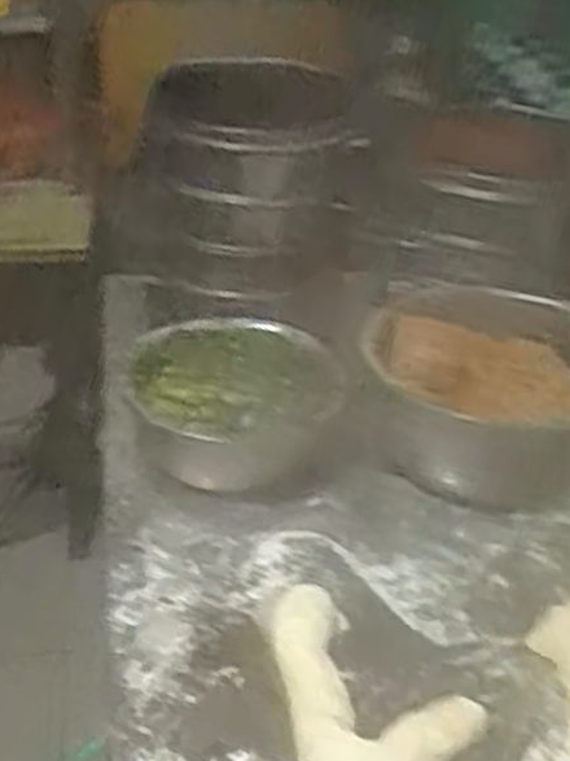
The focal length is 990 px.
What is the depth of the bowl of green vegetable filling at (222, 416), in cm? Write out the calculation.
Opposite edges: (126, 395), (345, 395)
True size ≈ 23.5 cm
Apparent size = 345 − 126 = 219 px
Distance from the camera = focal length × true size ÷ apparent size = 990 × 23.5 ÷ 219 = 106.2 cm
